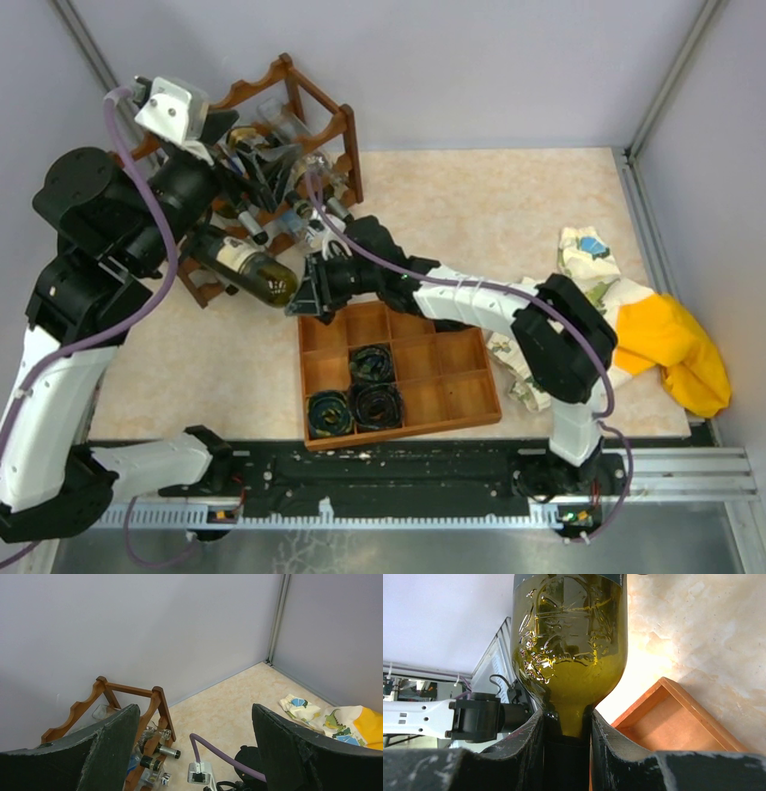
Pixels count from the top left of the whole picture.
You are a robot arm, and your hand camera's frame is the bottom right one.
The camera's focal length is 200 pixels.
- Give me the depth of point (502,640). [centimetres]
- 57.5 cm
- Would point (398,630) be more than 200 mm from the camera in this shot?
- Yes
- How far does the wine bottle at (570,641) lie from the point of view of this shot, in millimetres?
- 96 mm
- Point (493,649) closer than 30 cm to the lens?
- No
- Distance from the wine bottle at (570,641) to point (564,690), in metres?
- 0.024 m
